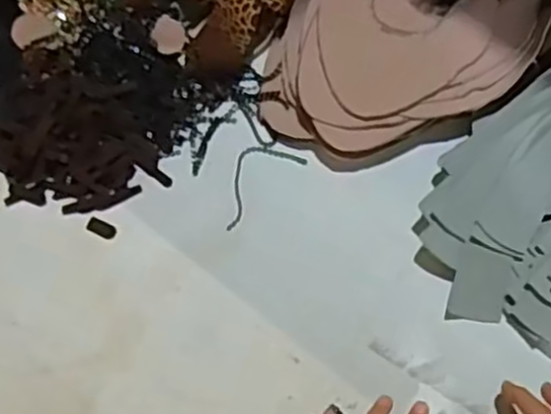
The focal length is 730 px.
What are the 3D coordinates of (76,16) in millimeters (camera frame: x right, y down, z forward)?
(-188, -181, 754)

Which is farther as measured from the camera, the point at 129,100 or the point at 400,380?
the point at 129,100

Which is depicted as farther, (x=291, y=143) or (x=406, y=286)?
(x=291, y=143)

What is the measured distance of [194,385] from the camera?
0.644 metres

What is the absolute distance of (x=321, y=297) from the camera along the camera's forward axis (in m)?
0.650

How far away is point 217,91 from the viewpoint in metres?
0.735

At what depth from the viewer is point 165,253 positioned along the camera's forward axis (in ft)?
2.278

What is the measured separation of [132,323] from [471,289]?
0.995 feet

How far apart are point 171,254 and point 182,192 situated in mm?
62

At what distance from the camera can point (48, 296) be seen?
0.683 m

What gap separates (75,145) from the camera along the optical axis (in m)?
0.716

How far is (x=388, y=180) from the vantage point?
2.220ft

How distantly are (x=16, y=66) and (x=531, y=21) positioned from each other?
1.614 feet

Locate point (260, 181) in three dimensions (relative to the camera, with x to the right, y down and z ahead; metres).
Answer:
(-0.013, -0.023, 0.705)

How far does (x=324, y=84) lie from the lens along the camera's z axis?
0.688 meters

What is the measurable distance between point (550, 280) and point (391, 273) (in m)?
0.140

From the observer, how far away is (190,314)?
2.195 ft

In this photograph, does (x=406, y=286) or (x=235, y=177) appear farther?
(x=235, y=177)

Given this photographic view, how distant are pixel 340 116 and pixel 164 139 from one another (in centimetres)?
17.2

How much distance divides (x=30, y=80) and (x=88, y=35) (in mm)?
71

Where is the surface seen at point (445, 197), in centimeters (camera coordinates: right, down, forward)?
(15.0, -0.9, 63.1)
